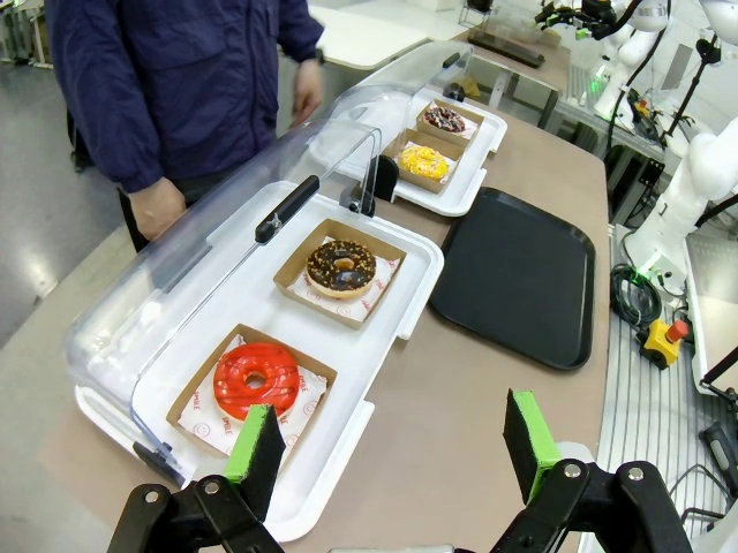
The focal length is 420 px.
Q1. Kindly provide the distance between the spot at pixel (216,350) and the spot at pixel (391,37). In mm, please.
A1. 1288 mm

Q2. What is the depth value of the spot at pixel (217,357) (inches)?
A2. 17.7 in

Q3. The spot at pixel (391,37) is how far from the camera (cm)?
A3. 129.3 cm

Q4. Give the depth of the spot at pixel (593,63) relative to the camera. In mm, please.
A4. 2055 mm

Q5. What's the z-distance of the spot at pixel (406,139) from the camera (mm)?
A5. 832 mm

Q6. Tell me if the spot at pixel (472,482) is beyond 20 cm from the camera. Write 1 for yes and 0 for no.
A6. 1

